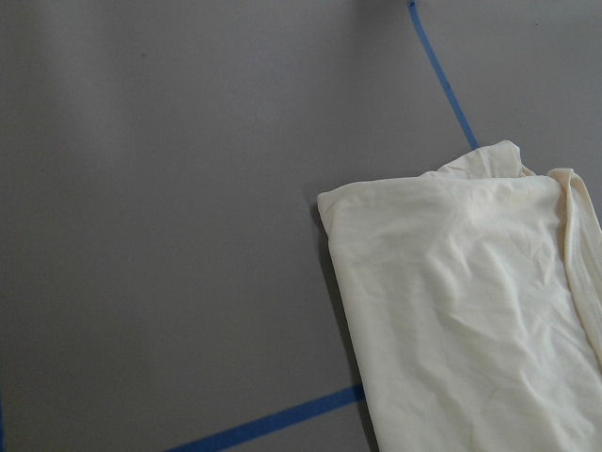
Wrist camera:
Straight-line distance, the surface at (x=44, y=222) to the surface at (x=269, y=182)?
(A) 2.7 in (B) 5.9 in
(B) 5.9 in
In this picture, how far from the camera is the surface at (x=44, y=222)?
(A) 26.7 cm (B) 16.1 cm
(A) 26.7 cm
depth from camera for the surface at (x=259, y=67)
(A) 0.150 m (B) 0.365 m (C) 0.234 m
(B) 0.365 m
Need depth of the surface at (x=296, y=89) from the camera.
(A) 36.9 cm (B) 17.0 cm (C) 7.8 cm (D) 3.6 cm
(A) 36.9 cm
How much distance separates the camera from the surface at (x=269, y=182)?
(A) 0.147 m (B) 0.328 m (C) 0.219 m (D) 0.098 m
(B) 0.328 m
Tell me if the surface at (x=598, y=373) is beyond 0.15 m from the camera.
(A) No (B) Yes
(B) Yes
